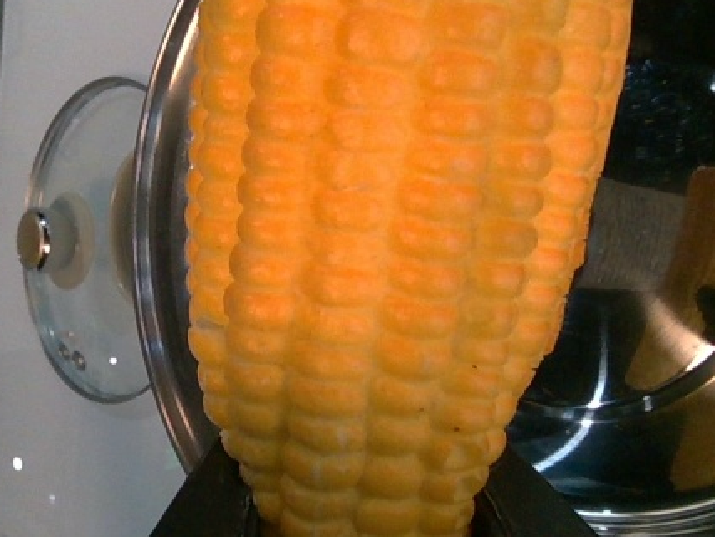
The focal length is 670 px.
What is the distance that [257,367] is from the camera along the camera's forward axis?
6.9cm

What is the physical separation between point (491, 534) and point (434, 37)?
0.167 feet

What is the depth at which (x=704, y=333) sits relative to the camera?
0.22m

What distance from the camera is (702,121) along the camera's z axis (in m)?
0.21

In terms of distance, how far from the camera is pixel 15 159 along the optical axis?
57.0 cm

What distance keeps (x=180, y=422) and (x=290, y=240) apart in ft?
0.58

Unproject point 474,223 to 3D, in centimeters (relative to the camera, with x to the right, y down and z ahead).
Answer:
(1.1, -0.4, 6.6)

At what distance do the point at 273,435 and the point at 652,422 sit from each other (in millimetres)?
190

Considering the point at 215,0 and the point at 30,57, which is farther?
the point at 30,57

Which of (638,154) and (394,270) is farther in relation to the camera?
(638,154)

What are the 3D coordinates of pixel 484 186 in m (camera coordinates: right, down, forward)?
(0.012, -0.008, 0.065)

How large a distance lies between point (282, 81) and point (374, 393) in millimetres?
32

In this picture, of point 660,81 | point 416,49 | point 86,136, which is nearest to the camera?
point 416,49

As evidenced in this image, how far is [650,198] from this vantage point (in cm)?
22.5

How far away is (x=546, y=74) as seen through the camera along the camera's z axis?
6.5 centimetres

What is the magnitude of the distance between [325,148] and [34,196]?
542 millimetres

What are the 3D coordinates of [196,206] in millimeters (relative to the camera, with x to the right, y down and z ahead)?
(-18, -7, 72)

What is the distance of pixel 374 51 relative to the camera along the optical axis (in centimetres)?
6.3

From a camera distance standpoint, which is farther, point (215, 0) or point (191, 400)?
point (191, 400)

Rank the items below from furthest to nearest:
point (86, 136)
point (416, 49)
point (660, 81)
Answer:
1. point (86, 136)
2. point (660, 81)
3. point (416, 49)

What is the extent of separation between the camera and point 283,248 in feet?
0.22

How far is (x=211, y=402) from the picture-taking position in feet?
0.24
